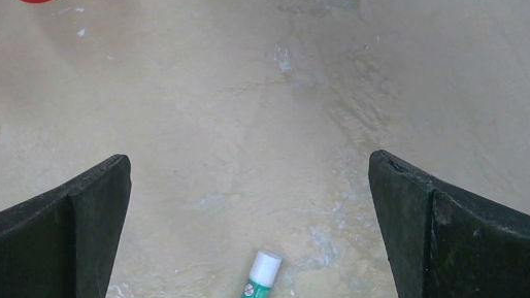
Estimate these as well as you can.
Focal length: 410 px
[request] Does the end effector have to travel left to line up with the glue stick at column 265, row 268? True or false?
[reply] False
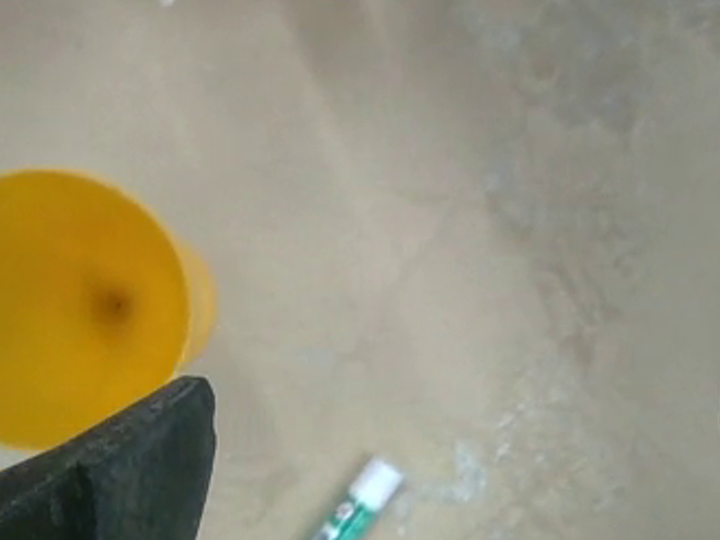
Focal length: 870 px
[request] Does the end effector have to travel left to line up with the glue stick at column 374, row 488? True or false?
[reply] True
